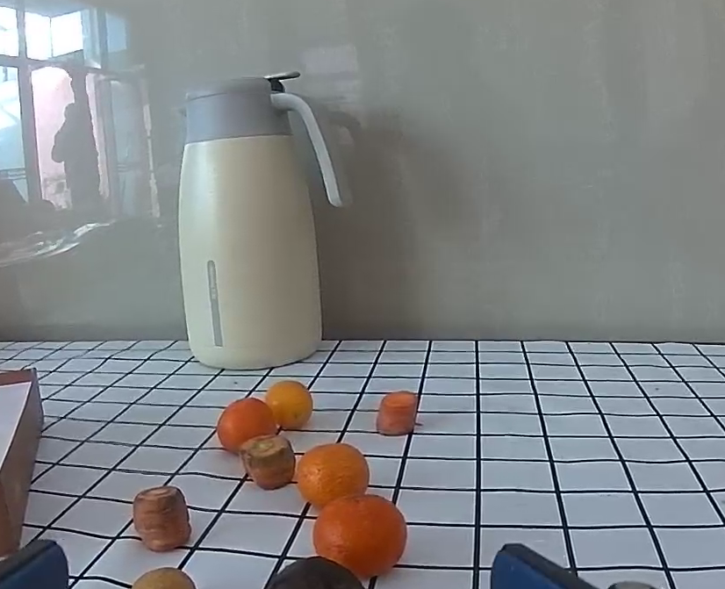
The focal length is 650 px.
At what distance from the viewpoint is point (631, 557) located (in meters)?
0.282

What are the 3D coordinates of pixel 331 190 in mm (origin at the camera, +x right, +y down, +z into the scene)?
(-27, -94, 583)

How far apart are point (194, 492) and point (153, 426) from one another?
12.3 cm

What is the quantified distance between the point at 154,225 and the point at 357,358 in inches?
11.92

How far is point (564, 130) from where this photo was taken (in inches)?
25.81

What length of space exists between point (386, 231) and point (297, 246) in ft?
0.421

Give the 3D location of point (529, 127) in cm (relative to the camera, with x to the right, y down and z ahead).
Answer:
(17.7, -17.8, 66.2)

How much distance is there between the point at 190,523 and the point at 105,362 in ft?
1.210

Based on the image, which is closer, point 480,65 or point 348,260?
point 480,65

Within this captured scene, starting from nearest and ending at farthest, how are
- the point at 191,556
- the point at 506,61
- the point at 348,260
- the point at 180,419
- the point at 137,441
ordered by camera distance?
the point at 191,556, the point at 137,441, the point at 180,419, the point at 506,61, the point at 348,260

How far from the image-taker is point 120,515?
341mm

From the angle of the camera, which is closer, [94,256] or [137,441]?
[137,441]

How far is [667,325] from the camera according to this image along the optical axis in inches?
26.32

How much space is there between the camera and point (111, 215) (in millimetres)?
753

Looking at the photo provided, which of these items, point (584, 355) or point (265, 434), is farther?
point (584, 355)

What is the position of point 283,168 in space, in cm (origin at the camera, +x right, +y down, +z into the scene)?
(-7.0, -11.8, 59.6)

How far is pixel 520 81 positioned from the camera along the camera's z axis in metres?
0.655

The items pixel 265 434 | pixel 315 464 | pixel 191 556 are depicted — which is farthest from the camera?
pixel 265 434

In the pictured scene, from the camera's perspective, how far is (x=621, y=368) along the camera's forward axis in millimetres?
568

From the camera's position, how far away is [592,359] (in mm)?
602

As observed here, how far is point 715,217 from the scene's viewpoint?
641 millimetres

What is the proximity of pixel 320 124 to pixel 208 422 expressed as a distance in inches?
11.01

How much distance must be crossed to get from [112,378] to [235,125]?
0.269m
